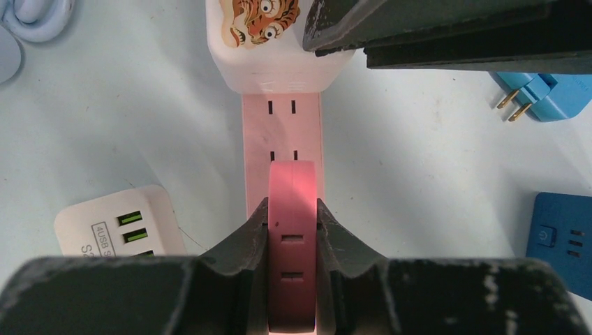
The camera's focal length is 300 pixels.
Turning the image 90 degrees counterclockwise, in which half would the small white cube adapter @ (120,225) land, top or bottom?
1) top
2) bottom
2
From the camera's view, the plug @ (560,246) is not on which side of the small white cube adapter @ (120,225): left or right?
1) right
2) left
2
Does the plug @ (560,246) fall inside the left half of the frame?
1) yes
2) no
2
